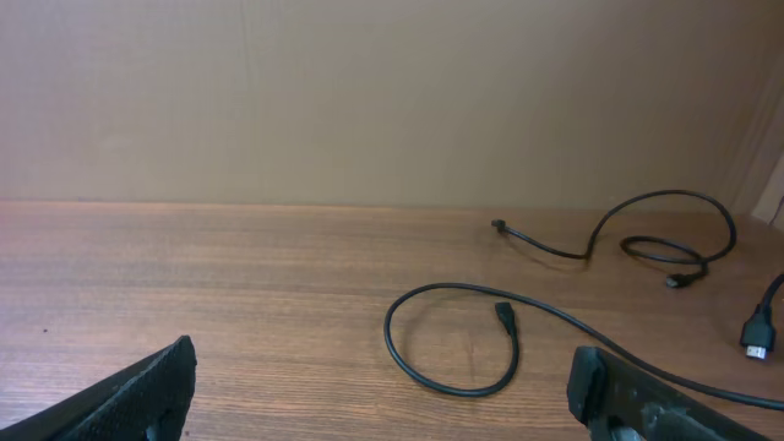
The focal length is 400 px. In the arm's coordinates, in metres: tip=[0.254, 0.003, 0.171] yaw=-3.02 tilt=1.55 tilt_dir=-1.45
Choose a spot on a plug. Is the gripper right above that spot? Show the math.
Plug: pixel (757, 337)
Going straight down, the gripper lands: below the image
Gap right in the image: about 0.330 m
Gap up in the image: about 0.205 m
Image right, in the arm's axes = (cos(yaw), sin(yaw)) = (cos(-3.02), sin(-3.02)) = (-0.993, -0.121)
Image up, in the arm's axes = (-sin(yaw), cos(yaw)) = (0.121, -0.993)
Move = gap right * image right + gap up * image up = 0.330 * (-0.993, -0.121) + 0.205 * (0.121, -0.993) = (-0.303, -0.243) m
Target = tip + move = (0.254, 0.003) + (-0.303, -0.243) = (-0.049, -0.240) m
Length of the move = sqrt((-0.303)^2 + (-0.243)^2) = 0.388 m
Lined up (within 0.02 m)? 0.388 >= 0.02, so no
